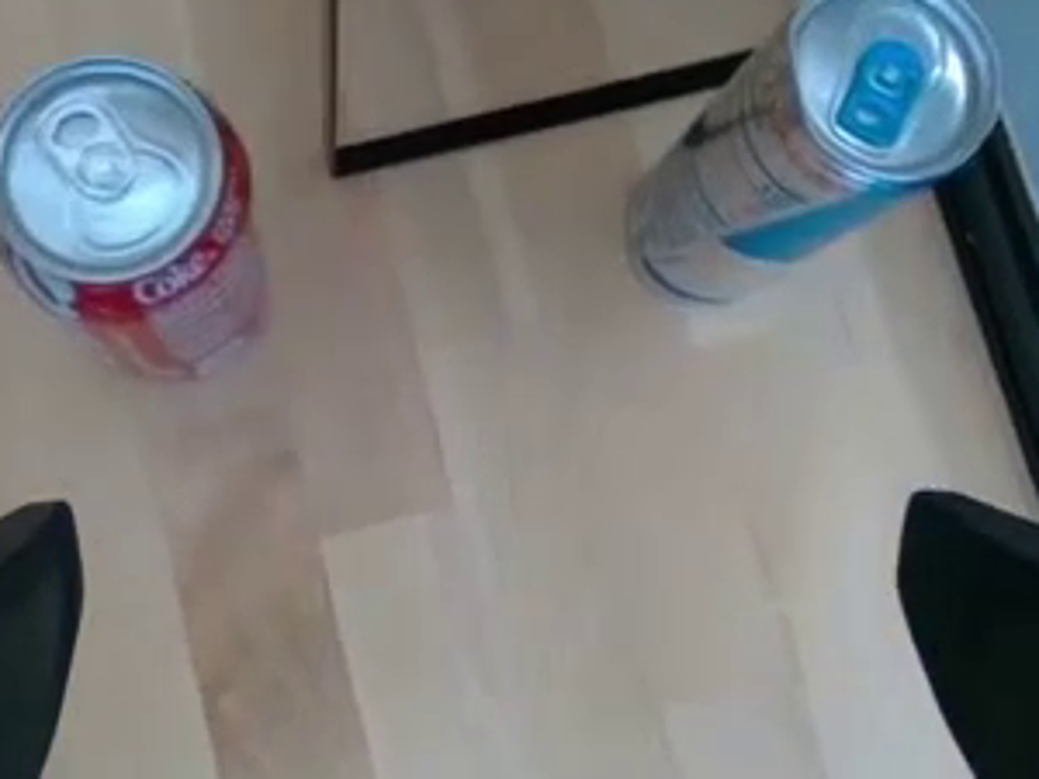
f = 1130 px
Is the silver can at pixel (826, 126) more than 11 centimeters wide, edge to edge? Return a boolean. False
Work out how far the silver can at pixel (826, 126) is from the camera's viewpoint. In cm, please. About 25.9 centimeters.
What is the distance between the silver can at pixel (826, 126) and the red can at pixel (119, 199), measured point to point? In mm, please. About 163 millimeters.
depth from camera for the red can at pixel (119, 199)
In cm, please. About 25.8 centimeters.
